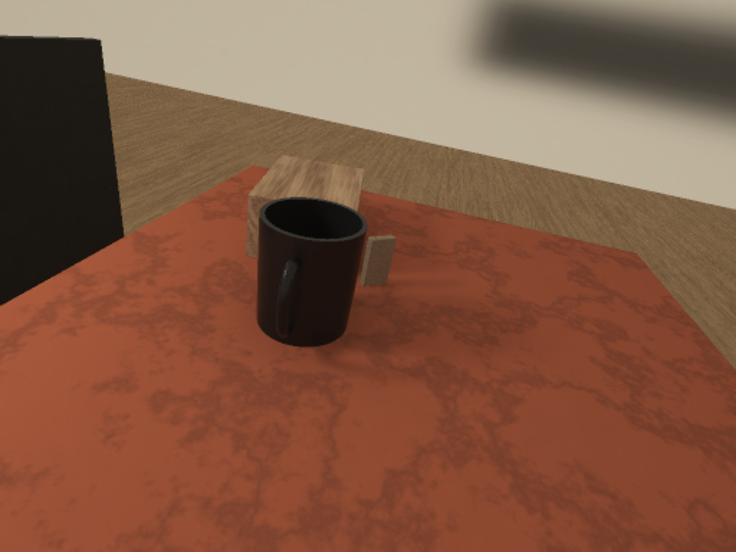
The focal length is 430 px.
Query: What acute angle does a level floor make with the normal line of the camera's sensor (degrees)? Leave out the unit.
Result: 29
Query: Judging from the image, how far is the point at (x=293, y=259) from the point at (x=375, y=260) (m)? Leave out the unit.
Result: 0.18
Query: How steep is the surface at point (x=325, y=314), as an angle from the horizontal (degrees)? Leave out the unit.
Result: 88
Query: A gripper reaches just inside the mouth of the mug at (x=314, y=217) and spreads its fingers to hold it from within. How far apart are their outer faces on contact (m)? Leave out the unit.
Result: 0.09
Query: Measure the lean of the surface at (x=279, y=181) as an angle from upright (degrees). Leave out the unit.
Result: 90
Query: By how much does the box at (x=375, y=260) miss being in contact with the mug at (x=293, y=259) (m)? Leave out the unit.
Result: 0.05
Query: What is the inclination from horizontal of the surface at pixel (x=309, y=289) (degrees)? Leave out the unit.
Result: 89
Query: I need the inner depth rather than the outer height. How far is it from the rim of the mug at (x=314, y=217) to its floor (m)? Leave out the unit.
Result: 0.11
